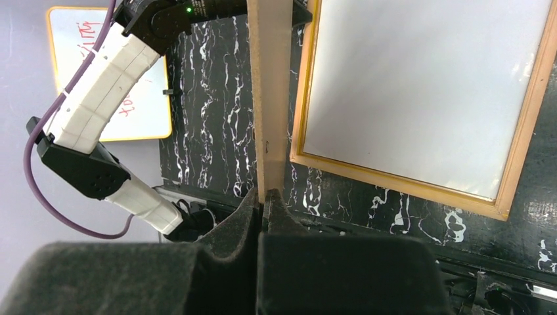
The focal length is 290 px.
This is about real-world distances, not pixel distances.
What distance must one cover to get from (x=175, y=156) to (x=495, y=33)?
2.555ft

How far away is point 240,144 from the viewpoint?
0.661 meters

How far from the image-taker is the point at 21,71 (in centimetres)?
68.5

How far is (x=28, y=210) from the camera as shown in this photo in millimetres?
713

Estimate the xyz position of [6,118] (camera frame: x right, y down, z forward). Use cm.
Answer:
(-64.8, -10.0, 67.1)

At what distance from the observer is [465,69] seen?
0.366 meters

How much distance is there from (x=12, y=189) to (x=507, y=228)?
0.995 meters

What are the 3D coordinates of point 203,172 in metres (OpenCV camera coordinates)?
(-0.202, 0.033, 0.767)

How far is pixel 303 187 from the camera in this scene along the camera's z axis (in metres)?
0.556

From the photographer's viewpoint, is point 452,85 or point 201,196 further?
point 201,196

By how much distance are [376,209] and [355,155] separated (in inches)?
3.76

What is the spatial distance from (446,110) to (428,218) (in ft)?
0.510

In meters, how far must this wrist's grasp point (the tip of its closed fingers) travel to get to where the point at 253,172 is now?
0.494

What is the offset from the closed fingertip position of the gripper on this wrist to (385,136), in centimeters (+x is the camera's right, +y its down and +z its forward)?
(17.3, -5.5, 29.3)

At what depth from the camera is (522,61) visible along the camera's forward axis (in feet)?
1.082

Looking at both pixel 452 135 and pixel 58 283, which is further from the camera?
pixel 452 135

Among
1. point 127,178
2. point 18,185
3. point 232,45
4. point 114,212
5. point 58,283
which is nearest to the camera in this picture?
point 58,283

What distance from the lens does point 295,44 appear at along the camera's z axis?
532mm

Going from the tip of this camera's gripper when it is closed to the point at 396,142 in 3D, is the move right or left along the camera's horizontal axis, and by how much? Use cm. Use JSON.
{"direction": "right", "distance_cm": 18.6}

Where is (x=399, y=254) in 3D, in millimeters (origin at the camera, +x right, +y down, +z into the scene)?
(14, 11, 33)

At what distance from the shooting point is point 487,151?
0.358 m

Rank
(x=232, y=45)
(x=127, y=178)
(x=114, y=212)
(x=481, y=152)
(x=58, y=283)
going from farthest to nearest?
(x=114, y=212)
(x=232, y=45)
(x=127, y=178)
(x=481, y=152)
(x=58, y=283)

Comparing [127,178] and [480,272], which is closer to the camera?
[480,272]

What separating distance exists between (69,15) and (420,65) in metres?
0.838

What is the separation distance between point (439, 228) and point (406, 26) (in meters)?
0.295

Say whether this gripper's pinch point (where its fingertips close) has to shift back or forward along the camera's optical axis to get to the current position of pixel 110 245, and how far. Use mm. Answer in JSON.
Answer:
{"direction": "back", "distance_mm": 116}

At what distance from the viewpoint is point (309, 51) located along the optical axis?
499 mm
